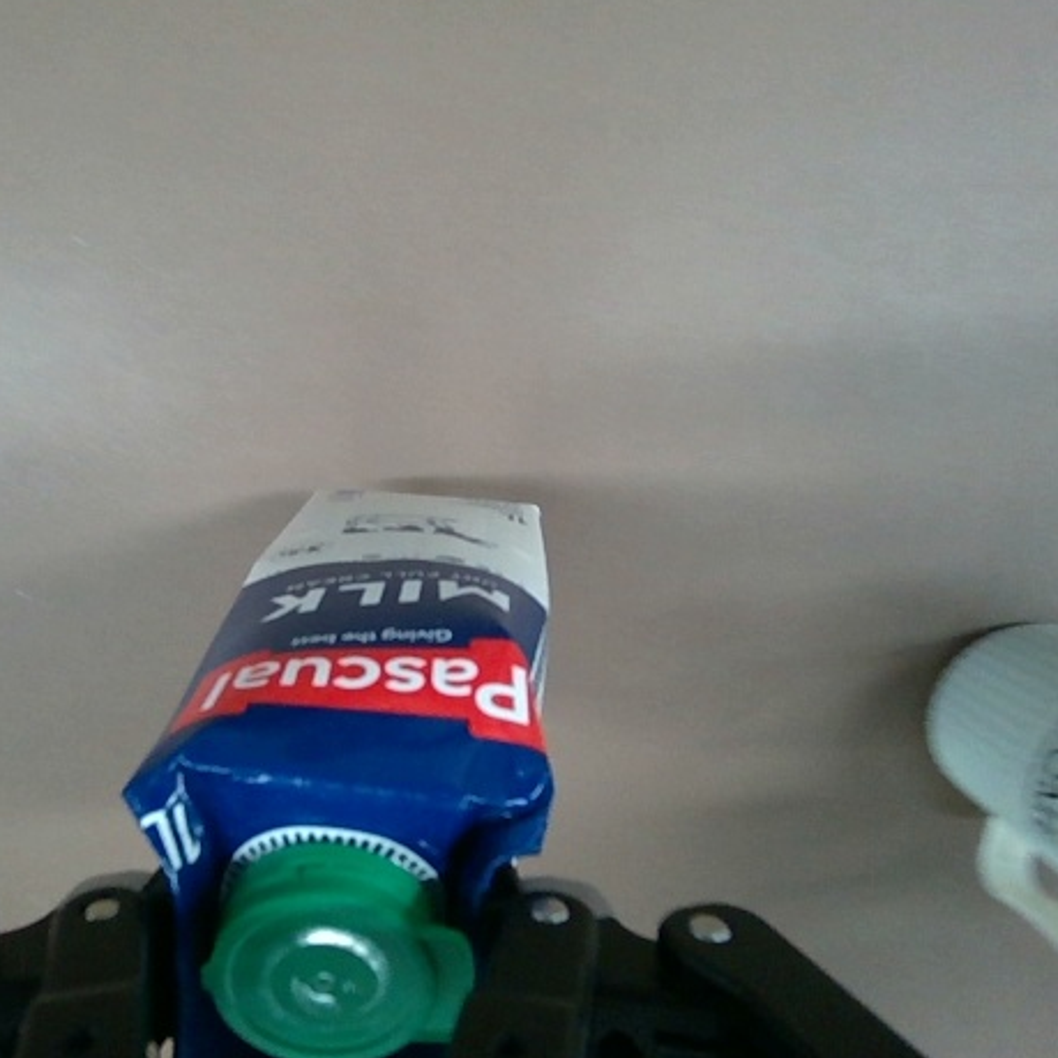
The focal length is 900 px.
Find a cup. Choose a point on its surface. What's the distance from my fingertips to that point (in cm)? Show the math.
Where the fingertips would meet: at (350, 870), depth ~ 16.4 cm
Cup: at (1047, 754), depth ~ 28.2 cm
Ahead = object depth - fingertip depth = 28.2 - 16.4 = 11.8 cm
Right of the fingertips ~ 21.5 cm
Down from the fingertips ~ 0.8 cm
Distance = sqrt(ahead**2 + right**2 + down**2) = sqrt(11.8**2 + 21.5**2 + 0.8**2) = 24.5 cm
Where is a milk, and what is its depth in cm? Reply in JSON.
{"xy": [376, 688], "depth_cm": 13.2}
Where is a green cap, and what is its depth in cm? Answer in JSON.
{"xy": [337, 976], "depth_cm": 11.1}
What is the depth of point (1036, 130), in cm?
31.3
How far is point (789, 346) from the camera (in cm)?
32.9
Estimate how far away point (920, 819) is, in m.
0.359
